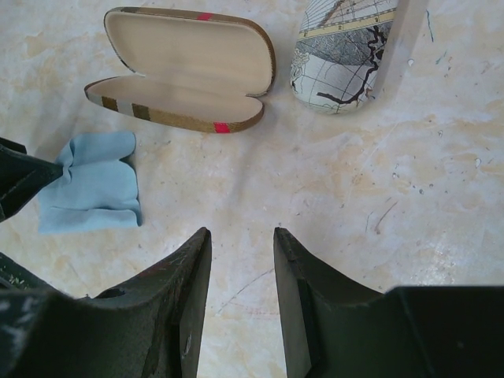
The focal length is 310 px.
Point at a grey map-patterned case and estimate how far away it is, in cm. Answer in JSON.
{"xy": [342, 50], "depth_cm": 20.3}
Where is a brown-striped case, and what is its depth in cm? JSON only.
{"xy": [189, 70], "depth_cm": 28.4}
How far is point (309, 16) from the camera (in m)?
0.213
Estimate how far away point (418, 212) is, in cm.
21.5
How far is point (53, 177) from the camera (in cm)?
31.7
